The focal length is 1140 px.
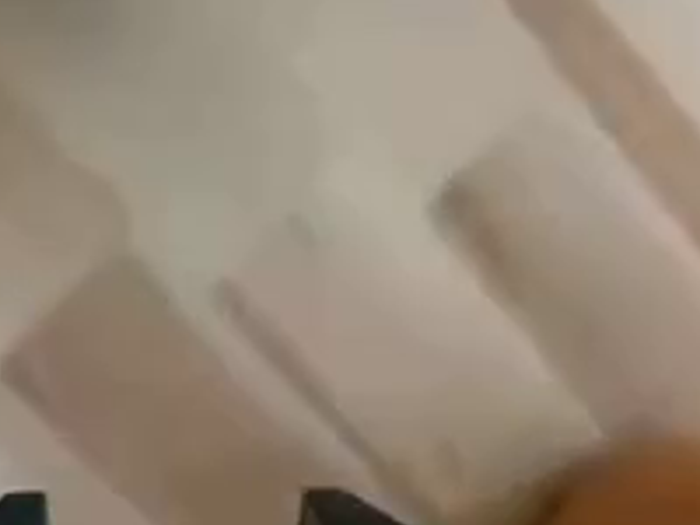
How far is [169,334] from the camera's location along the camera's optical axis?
9.69 inches

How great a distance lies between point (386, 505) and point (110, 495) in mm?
68

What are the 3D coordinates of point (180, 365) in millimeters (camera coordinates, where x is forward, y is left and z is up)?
(248, 37, -23)

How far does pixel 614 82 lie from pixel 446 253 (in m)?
0.054

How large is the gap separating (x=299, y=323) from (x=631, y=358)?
8.7 cm

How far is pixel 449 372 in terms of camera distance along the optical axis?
0.909 feet

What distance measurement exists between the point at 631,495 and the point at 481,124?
0.305 feet

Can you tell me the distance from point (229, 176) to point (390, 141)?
3.8 cm

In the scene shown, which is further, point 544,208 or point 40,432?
point 544,208

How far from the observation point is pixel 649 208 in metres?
0.291

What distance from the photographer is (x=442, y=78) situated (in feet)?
0.862

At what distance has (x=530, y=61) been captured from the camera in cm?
27.1

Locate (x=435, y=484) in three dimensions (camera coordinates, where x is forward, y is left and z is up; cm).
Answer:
(28.2, -1.9, -5.4)

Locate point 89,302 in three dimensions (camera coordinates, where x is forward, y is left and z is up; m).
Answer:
(0.237, 0.055, -0.008)

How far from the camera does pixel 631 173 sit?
287mm

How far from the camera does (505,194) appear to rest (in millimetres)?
275

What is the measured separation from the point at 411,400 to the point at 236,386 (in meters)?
0.044

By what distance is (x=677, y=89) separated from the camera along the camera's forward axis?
288mm

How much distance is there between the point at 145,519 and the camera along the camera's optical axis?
251mm

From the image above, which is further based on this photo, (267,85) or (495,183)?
(495,183)
